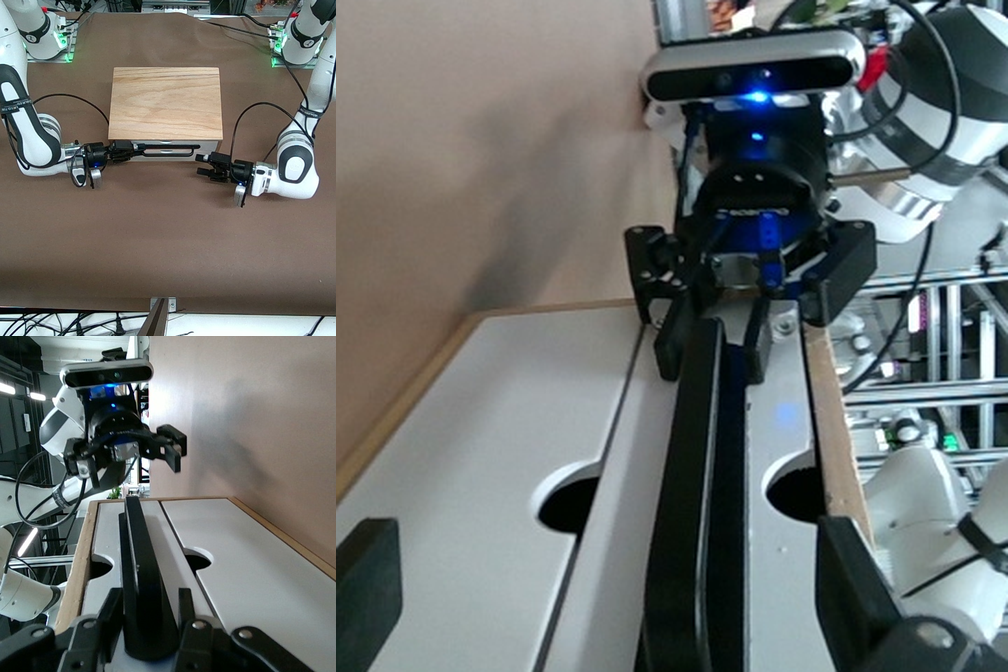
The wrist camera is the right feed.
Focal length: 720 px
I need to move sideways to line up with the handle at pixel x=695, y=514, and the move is 2.2 cm right.
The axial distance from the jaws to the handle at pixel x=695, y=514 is 3.2 cm.
